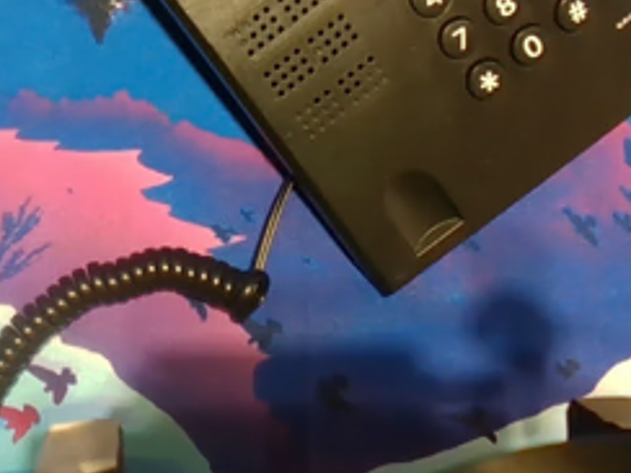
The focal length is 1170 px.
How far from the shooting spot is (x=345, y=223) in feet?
1.34

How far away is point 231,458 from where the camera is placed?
0.44 m

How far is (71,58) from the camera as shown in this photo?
0.41 m

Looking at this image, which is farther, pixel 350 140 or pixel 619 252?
pixel 619 252

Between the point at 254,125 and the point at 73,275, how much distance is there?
0.09m

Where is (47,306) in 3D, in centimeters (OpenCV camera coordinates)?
(-9.6, 2.6, 41.6)

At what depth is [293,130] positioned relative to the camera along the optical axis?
392 millimetres

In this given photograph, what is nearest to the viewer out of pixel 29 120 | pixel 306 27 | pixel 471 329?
pixel 306 27

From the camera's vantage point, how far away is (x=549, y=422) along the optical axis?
1.484 feet

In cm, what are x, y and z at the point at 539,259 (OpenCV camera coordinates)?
(8.0, 0.8, 44.6)

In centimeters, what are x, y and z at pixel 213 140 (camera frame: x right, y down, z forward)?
(-3.7, -3.5, 42.5)

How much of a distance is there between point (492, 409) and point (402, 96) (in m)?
0.13

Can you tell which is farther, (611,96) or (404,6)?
(611,96)

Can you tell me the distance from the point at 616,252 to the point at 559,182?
3.3cm

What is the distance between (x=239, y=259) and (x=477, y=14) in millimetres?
120

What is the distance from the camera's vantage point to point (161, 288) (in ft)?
1.38

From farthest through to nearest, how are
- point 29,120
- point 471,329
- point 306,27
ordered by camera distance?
point 471,329 > point 29,120 > point 306,27

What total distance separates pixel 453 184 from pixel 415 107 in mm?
32

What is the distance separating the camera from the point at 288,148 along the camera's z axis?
1.292ft

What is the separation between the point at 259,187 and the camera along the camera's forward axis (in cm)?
42.9

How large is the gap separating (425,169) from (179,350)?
0.362 feet

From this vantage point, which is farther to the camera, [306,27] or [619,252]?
[619,252]

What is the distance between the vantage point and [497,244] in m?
0.44
